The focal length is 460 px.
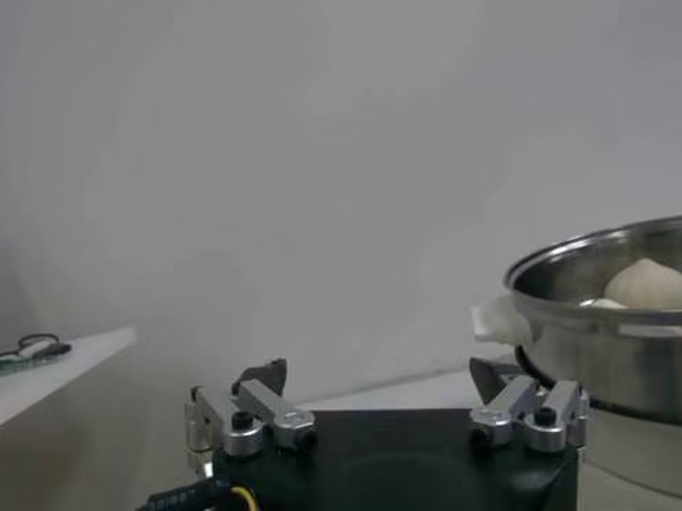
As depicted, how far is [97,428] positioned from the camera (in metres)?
0.84

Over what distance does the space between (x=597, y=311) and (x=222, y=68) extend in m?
0.66

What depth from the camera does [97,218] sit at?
30.98 inches

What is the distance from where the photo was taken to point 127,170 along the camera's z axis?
77.1cm

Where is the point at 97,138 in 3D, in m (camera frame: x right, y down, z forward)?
(-0.403, -0.194, 0.767)

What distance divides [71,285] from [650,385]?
0.85 meters

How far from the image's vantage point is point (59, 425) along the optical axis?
33.38 inches

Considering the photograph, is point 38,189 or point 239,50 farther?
point 38,189

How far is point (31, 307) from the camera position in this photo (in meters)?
0.82

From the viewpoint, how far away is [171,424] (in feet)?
2.72

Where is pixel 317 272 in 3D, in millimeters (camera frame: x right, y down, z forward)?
(-39, 29, 766)

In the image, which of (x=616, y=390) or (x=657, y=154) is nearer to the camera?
(x=616, y=390)

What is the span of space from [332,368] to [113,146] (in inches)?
20.56

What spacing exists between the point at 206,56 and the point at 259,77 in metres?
0.09

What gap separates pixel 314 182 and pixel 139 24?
372mm

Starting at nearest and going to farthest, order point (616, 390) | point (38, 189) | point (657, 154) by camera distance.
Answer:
point (616, 390), point (657, 154), point (38, 189)

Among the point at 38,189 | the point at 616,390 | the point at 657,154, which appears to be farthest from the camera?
the point at 38,189

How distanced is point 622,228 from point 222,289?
594mm

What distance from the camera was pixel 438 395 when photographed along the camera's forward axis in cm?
69.1

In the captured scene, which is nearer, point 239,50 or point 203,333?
point 239,50

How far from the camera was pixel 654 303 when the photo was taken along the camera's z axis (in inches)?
15.83

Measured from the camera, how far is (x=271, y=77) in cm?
72.9

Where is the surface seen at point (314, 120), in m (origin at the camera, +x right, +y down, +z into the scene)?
(-0.042, -0.214, 0.732)
